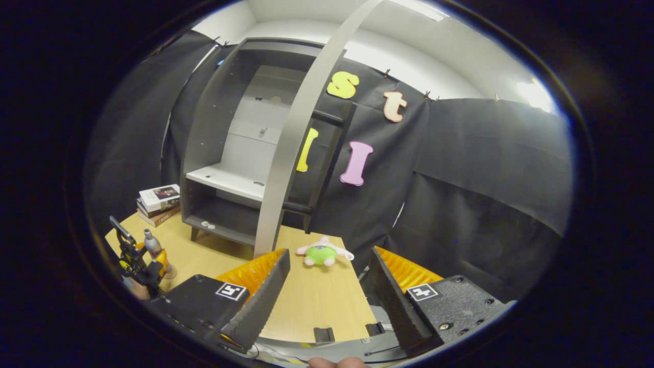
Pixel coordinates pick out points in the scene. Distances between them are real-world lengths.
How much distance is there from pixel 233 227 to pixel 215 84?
23.90 inches

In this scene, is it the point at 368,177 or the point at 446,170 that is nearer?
the point at 446,170

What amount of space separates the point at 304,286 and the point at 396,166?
3.290ft

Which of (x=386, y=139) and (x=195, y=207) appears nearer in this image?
(x=195, y=207)

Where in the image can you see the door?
[291,153]

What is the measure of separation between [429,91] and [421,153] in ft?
2.422

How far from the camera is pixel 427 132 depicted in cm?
102.5

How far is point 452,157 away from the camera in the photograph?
792 millimetres

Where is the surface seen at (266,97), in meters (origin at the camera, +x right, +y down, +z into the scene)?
(-0.296, -0.496, 0.651)

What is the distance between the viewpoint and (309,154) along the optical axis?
1.009 metres

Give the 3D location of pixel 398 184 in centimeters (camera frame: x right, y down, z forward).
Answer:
(50.6, -2.7, 109.6)

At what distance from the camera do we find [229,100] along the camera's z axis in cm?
50.7

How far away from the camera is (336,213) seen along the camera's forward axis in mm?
1101

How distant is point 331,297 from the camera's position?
0.440 metres

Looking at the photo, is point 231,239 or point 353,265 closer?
point 231,239

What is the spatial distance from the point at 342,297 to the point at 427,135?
126.7 cm

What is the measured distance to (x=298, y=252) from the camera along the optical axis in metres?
0.628
